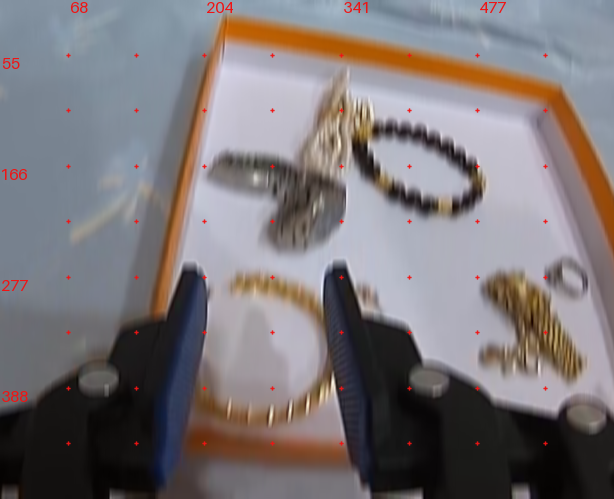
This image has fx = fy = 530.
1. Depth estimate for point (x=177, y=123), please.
0.241 meters
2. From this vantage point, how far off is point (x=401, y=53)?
0.269 meters
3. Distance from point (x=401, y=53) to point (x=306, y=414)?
0.194 meters
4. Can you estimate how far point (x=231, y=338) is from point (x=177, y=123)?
0.113 meters
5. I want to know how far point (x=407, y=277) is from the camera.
0.220 meters
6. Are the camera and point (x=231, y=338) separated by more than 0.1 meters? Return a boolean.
True
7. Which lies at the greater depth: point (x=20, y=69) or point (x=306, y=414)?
Point (x=20, y=69)
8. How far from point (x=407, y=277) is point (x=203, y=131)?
0.112 meters
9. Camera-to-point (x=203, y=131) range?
0.233 meters
